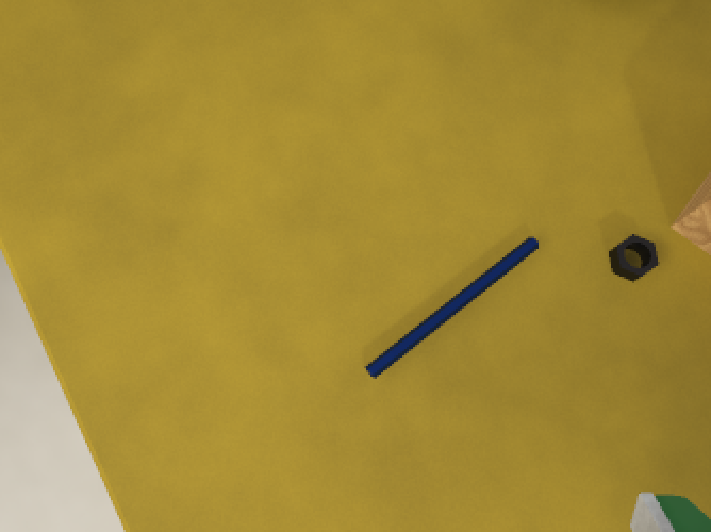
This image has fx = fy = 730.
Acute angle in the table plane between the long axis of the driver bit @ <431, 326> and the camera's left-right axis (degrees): 39°
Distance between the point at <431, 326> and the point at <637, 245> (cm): 8 centimetres
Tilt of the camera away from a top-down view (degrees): 18°
